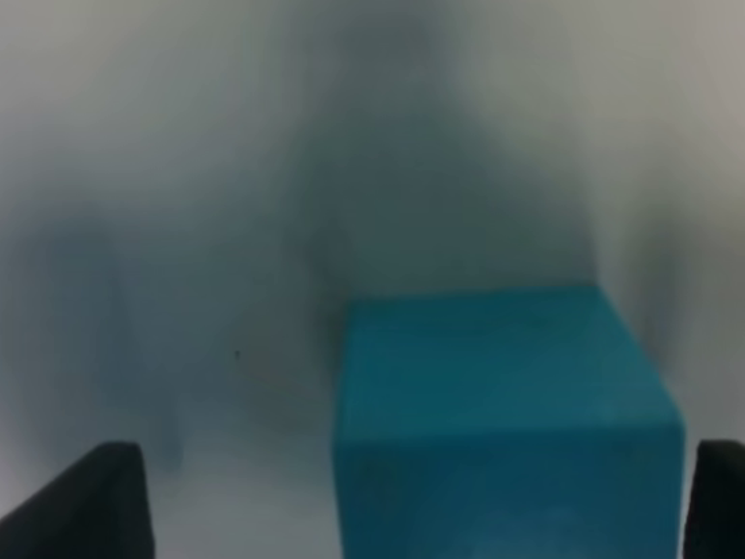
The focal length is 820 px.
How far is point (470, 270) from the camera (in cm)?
13.5
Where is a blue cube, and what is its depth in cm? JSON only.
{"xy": [509, 440], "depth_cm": 9.8}
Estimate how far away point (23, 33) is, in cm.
12.4
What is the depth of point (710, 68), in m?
0.127
